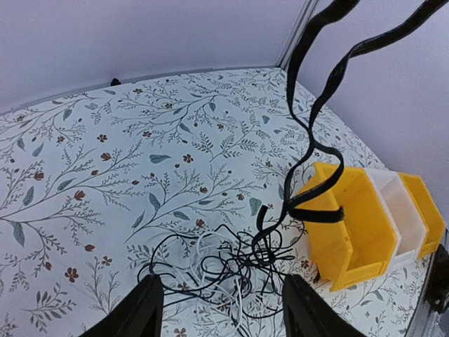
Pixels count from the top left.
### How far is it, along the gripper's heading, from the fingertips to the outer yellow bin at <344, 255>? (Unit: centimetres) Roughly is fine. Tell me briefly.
Something like 12 centimetres.

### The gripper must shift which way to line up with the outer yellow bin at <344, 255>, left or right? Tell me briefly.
Confirmed: right.

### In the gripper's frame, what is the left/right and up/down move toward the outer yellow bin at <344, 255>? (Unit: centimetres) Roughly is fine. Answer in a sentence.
It's 15 centimetres right and 12 centimetres down in the gripper's frame.

